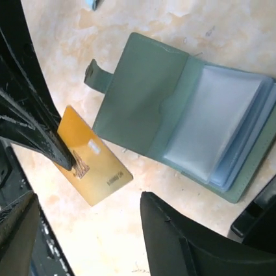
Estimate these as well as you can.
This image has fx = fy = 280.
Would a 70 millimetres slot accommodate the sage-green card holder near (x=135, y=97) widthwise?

no

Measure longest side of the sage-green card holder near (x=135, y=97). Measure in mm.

around 149 millimetres

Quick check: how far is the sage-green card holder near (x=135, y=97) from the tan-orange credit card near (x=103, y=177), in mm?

around 124 millimetres

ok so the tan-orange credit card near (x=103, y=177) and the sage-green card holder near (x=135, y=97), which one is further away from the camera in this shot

the sage-green card holder

